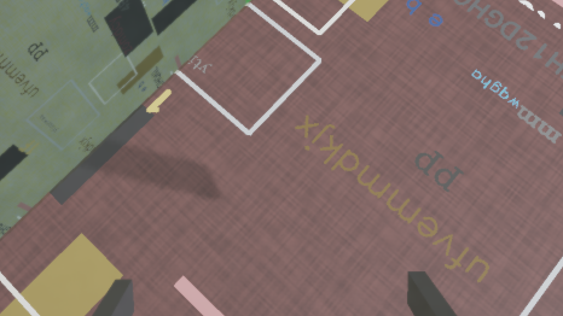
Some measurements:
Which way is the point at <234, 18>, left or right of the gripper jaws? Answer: Left
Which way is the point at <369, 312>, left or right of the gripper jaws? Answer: Right
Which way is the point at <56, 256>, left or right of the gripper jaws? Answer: Left
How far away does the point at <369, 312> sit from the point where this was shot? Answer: About 0.190 metres
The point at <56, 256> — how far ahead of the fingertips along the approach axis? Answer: About 0.046 metres
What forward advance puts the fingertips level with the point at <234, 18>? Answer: About 0.090 metres
